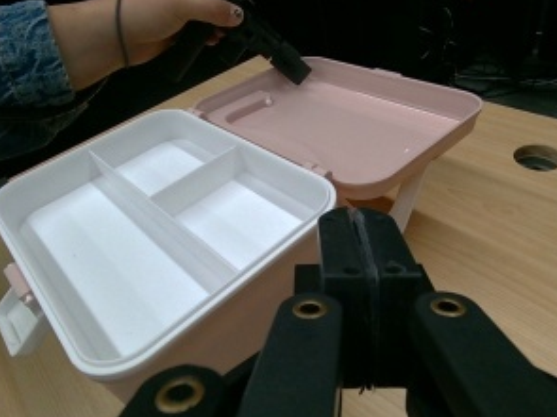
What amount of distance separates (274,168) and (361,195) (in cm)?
6.1

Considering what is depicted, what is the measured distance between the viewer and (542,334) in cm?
27.6

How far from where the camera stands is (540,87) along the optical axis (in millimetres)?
1716

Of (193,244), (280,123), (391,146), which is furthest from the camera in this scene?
(280,123)

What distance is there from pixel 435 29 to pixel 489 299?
1.84 meters

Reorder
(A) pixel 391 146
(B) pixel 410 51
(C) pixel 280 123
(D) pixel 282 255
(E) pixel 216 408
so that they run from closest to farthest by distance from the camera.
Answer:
(E) pixel 216 408
(D) pixel 282 255
(A) pixel 391 146
(C) pixel 280 123
(B) pixel 410 51

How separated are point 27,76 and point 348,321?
1.168 feet

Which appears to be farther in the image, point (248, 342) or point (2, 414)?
point (2, 414)

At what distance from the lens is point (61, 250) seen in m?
0.29

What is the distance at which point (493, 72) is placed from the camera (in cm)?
187.7

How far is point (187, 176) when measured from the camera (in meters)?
0.29

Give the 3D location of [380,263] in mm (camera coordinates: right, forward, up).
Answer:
(20, 80, -11)

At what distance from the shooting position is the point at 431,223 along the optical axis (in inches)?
15.06

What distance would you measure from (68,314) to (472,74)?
2.11m

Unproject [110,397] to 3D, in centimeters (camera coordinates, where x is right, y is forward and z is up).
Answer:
(-12.3, 31.5, -14.0)

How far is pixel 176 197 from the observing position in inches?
11.36

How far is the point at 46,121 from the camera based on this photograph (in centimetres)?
36.7

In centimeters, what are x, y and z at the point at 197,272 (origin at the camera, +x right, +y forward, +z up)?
(-4.7, 24.5, -3.8)

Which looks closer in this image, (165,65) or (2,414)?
(2,414)

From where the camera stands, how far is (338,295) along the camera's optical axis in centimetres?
7.8

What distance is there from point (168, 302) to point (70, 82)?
0.23m

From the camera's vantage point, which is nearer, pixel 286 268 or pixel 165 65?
pixel 286 268

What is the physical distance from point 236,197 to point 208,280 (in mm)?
76
